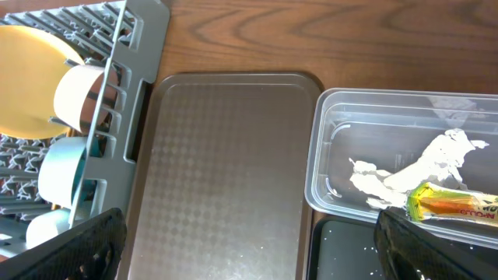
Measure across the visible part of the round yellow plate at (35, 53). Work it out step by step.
Real size ≈ 17.7 cm
Edges: (42, 31), (42, 138)
Size in the image = 138 − 31 = 107 px
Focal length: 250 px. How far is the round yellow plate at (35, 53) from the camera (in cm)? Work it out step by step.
Distance from the camera = focal length × real size / size in the image = 250 × 17.7 / 107 = 41.4 cm
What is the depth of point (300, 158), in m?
0.367
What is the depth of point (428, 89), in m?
0.335
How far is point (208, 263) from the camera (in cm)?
37.6
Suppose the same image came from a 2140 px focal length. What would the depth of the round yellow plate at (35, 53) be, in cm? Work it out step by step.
Distance from the camera = focal length × real size / size in the image = 2140 × 17.7 / 107 = 354.0 cm
